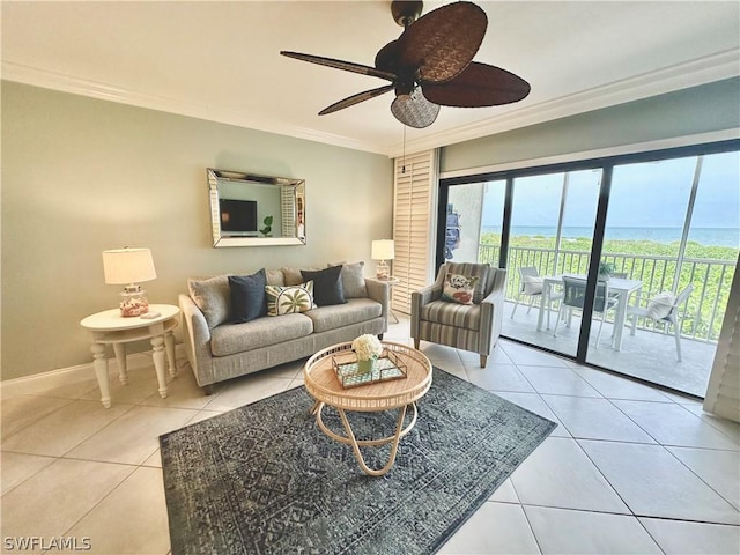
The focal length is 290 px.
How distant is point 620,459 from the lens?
1694 millimetres

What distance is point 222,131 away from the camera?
2908 mm

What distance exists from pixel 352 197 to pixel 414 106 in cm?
250

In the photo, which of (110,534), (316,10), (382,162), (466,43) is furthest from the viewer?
(382,162)

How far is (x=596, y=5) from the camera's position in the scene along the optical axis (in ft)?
4.81

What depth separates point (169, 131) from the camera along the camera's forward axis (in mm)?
2646

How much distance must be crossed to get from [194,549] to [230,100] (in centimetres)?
314

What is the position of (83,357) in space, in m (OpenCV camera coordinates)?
(-2.48, 0.70, 2.51)

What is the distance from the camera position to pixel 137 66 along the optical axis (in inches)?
82.0

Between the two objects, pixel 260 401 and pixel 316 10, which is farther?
pixel 260 401

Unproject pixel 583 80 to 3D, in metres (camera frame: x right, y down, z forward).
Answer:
(1.64, -1.51, 2.22)

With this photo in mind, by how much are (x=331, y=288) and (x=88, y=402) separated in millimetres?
2134

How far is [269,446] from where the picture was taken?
177 centimetres

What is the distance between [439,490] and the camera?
148cm

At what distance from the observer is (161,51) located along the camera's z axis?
1.90m

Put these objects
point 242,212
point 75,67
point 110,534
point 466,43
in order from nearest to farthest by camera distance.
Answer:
point 466,43, point 110,534, point 75,67, point 242,212

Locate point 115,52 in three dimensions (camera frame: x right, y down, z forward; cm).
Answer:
(-170, -150, 192)

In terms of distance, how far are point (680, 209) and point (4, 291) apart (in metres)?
5.73

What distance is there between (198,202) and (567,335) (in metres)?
4.36

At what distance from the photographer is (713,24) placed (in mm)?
1600

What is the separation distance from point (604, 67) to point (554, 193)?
4.31ft

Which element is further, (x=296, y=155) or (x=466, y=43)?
(x=296, y=155)

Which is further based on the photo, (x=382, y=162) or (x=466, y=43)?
(x=382, y=162)
